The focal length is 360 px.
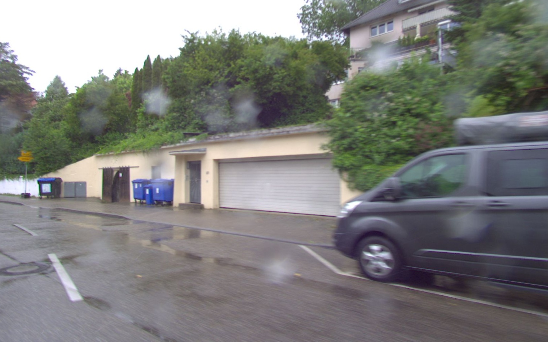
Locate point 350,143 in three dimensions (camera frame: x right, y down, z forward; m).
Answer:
(2.10, -0.73, 10.08)

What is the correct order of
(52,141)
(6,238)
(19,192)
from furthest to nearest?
1. (19,192)
2. (52,141)
3. (6,238)

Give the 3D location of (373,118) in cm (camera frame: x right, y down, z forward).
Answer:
(284, -145, 1056)

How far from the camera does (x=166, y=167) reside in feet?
60.8

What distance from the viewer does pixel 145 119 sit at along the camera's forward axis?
25.3m

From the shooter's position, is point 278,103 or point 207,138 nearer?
point 207,138

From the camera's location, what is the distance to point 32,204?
2394 cm

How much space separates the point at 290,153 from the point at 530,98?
23.0 feet

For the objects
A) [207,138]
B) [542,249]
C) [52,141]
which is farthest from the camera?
[52,141]

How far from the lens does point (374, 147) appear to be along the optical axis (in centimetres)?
988

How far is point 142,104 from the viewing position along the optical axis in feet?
83.8

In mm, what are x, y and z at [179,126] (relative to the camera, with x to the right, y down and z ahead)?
(-5410, -2442, 20030)

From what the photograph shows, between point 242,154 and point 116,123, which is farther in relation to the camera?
point 116,123

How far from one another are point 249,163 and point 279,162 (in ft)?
5.29

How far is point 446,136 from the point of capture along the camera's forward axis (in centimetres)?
962

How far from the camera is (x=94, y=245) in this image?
81.8ft

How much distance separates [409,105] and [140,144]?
1697 cm

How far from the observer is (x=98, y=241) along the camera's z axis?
24769 mm

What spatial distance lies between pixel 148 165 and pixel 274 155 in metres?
9.45

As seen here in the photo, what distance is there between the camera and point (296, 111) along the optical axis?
75.1 ft

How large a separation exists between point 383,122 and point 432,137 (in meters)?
1.31

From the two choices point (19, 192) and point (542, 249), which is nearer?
point (542, 249)

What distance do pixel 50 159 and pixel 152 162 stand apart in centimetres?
1106
